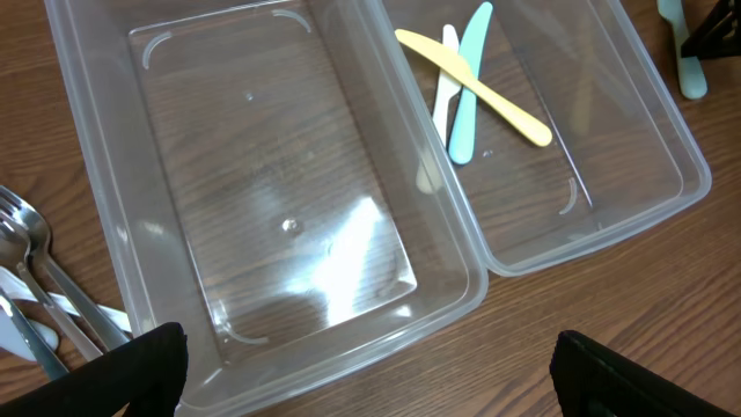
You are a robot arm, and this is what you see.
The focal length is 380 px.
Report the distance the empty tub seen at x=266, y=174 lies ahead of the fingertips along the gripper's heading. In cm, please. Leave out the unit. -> 22.1
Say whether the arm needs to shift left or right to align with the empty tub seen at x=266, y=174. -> left
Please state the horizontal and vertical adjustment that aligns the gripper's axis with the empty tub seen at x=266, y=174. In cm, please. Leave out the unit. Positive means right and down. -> [-8.7, 3.8]
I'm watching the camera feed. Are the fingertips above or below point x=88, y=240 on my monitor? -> below
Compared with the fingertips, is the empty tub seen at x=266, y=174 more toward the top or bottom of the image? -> top
